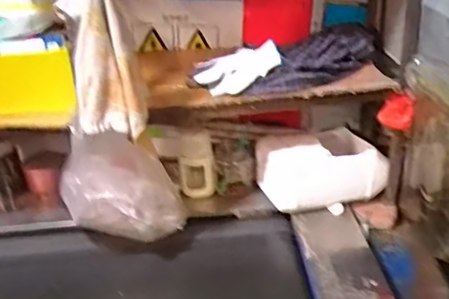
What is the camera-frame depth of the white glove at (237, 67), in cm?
100.0
